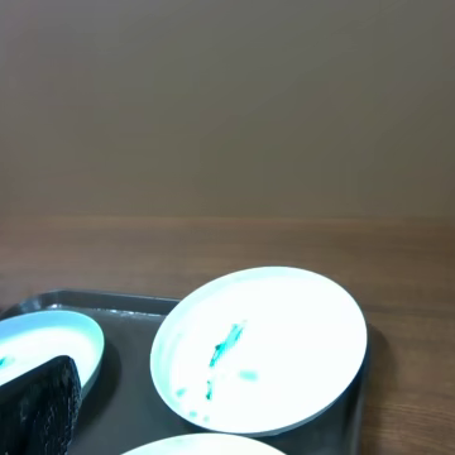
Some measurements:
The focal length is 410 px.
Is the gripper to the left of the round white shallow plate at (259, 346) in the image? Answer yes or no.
No.
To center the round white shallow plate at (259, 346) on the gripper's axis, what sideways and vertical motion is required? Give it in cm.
1.7 to the left, then 17.8 down
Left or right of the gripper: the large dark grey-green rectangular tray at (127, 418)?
left
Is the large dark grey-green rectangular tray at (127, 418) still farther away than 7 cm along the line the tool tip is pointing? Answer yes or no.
Yes.
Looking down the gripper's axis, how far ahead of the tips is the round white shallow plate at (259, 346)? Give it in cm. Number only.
21.5
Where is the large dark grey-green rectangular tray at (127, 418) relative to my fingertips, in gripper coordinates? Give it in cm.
11.9 to the left, then 20.0 down, then 15.6 forward
